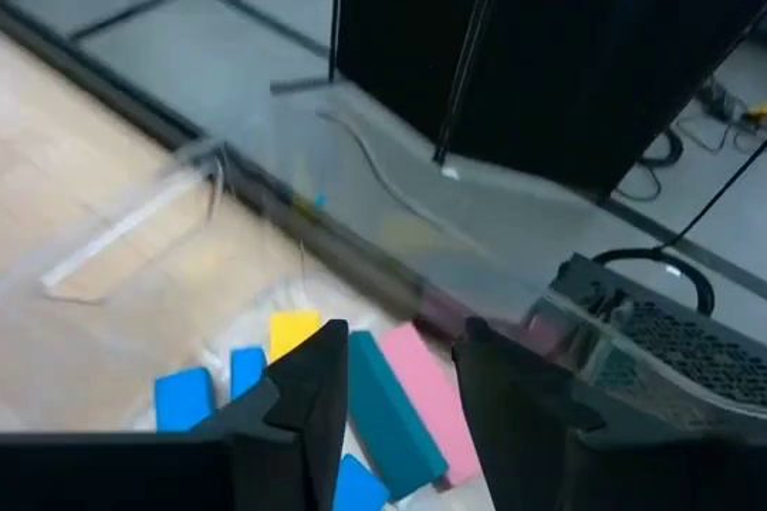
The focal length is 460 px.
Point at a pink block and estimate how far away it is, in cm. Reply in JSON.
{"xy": [432, 391], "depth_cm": 21.7}
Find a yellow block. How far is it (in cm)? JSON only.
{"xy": [293, 325], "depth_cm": 22.8}
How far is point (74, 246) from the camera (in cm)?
26.3
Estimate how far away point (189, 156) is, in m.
0.294
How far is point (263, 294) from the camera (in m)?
0.257
